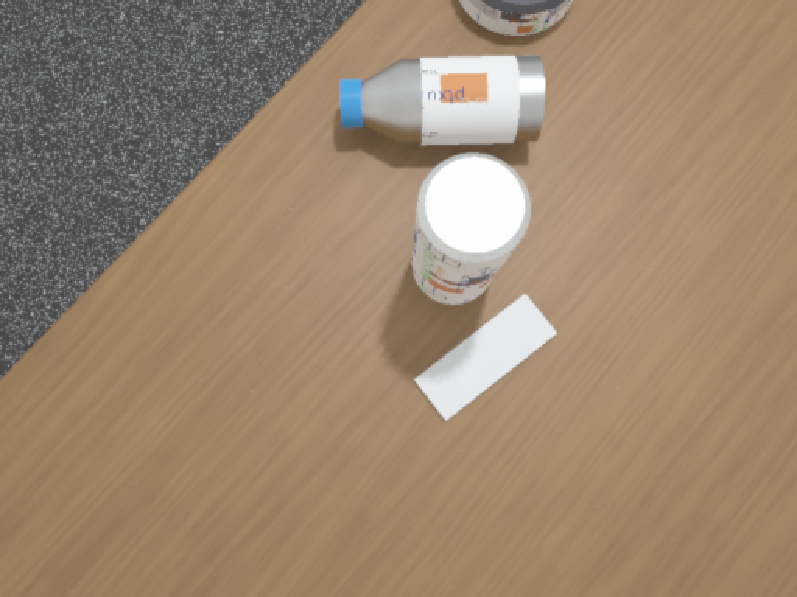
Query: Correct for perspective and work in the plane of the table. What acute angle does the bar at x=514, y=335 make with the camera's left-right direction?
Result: 38 degrees.
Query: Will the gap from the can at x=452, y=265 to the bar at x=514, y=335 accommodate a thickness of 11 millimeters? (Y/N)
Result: Y.
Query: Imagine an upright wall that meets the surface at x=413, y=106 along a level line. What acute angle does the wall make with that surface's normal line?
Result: 31 degrees.
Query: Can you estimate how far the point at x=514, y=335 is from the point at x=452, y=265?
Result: 125 millimeters.
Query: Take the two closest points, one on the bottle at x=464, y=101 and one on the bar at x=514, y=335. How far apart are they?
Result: 97 millimeters.
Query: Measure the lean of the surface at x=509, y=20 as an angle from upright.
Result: 0 degrees.
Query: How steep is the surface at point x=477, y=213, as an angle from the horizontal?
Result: 0 degrees.
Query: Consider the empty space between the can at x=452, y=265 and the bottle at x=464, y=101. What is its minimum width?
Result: 48 millimeters.
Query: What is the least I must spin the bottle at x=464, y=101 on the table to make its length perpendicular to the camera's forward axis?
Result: 1 degree.
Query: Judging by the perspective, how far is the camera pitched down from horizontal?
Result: 81 degrees.
